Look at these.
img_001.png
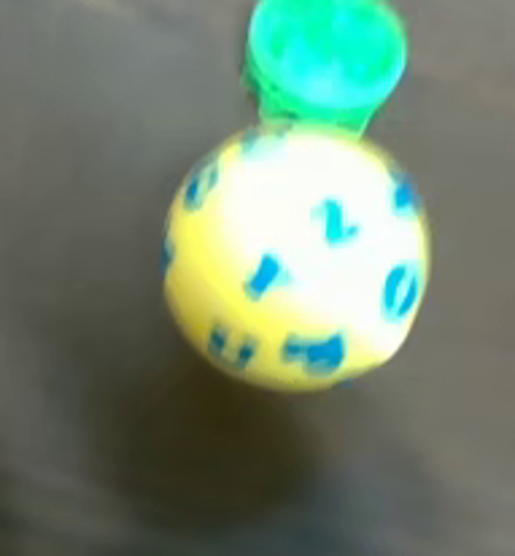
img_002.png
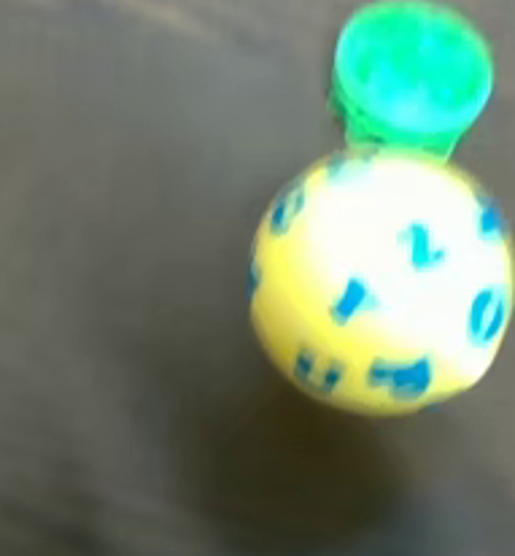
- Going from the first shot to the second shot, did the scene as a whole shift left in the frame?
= no
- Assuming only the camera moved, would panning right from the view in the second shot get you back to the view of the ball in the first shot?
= yes
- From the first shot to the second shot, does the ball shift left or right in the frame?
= right
